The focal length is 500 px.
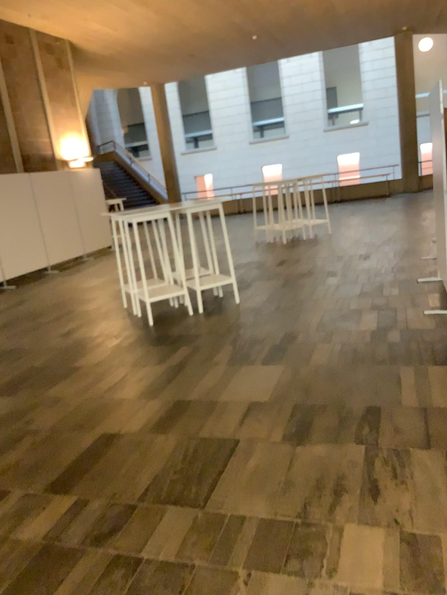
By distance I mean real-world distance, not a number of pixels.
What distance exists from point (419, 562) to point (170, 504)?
3.54 ft

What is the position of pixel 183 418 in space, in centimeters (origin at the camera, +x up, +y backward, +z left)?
(-80, -314, 24)

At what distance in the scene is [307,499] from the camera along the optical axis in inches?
86.8

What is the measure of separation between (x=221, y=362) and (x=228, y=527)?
76.5 inches

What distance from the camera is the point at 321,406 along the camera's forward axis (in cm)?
305

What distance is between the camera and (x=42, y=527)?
89.4 inches

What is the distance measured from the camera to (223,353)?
13.8ft

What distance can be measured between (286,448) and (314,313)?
2.37 meters

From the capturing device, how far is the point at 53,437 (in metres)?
3.12

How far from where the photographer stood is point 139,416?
10.7 feet

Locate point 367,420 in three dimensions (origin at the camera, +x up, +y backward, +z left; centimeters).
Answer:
(-73, -281, -82)

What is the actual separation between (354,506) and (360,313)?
8.96 ft

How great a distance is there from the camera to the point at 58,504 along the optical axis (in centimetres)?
244

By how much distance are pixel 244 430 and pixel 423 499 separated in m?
1.07

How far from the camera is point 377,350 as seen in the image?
12.4ft

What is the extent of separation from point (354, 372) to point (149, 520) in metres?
1.83

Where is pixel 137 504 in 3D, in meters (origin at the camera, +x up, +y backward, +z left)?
(-1.00, -2.34, 0.40)

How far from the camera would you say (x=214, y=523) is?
2.14 metres
